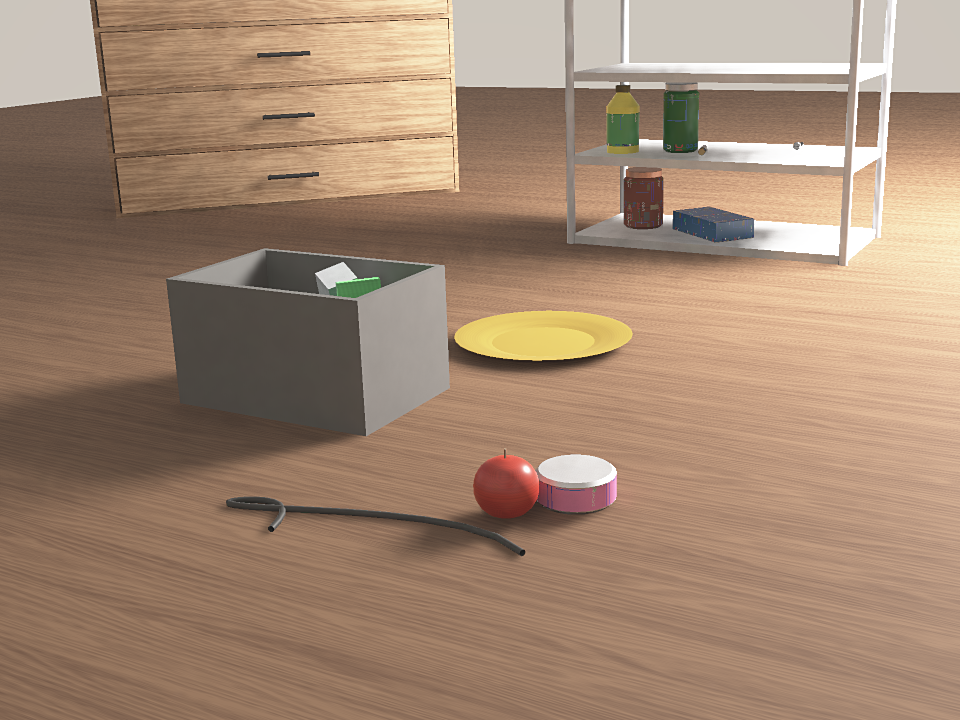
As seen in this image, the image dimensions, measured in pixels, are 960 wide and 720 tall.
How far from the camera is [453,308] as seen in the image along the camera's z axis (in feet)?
6.645

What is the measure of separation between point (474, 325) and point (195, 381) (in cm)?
47.5

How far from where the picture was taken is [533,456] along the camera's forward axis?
1.378 metres

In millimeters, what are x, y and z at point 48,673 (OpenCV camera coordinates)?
(-348, 253, 967)

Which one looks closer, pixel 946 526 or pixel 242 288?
pixel 946 526

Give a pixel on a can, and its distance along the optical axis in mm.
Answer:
(576, 484), 1212 mm

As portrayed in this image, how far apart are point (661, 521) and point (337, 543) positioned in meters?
0.323

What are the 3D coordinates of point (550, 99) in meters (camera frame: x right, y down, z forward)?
(0.332, -1.226, 5.645)

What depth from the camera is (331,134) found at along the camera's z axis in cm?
303.6

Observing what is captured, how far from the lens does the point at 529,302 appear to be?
2047 mm

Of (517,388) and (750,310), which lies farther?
(750,310)

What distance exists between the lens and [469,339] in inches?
70.87

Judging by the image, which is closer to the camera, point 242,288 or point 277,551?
point 277,551

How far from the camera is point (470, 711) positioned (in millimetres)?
897

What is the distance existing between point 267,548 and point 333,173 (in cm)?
201.2

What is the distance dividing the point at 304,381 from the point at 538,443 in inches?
11.89

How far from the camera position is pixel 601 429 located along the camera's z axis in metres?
1.454

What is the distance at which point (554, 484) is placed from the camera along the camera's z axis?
3.997 feet
